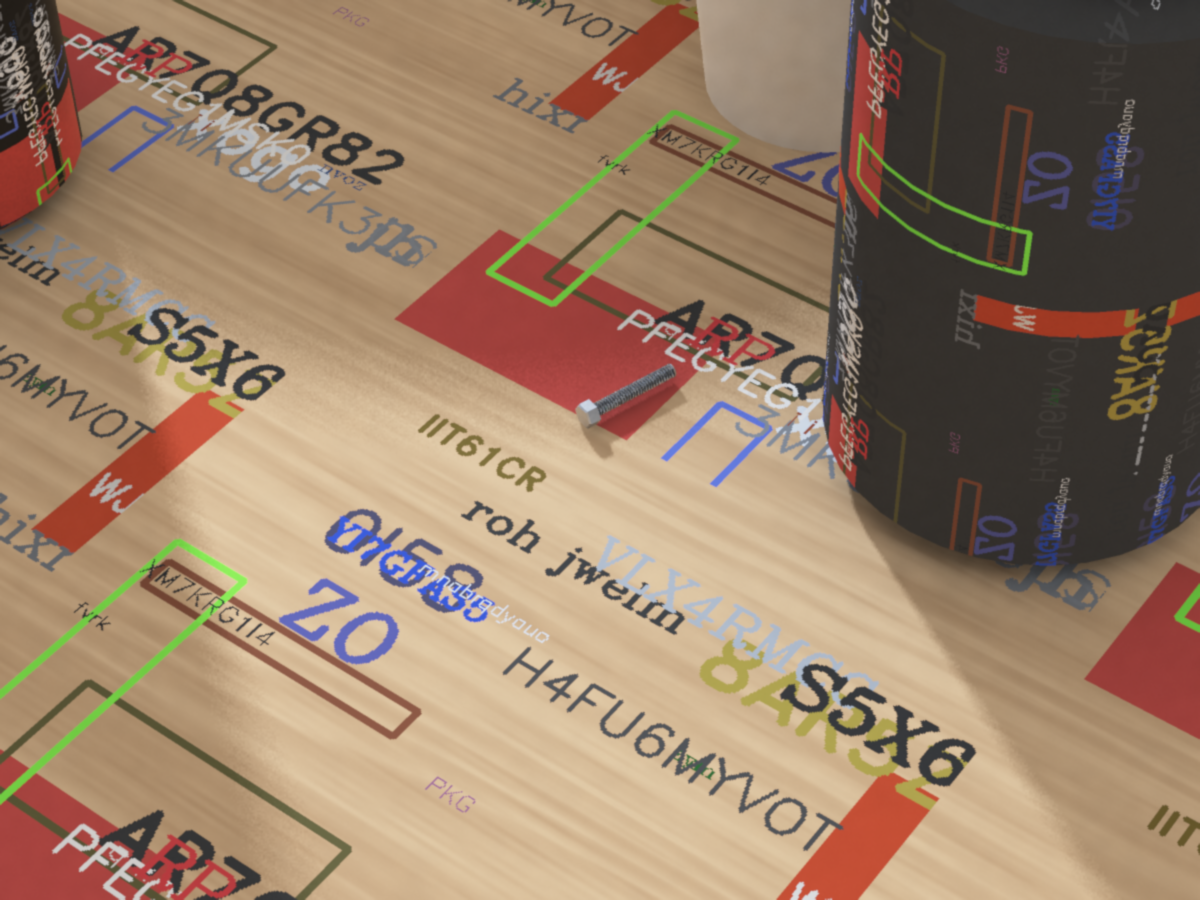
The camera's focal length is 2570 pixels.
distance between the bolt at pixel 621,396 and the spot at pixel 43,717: 5.1 inches.
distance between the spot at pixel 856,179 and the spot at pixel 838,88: 4.4 inches.
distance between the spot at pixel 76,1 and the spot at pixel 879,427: 9.7 inches.
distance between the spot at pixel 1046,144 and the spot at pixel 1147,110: 0.6 inches.
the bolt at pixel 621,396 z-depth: 20.0 inches.
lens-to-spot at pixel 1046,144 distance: 15.9 inches.
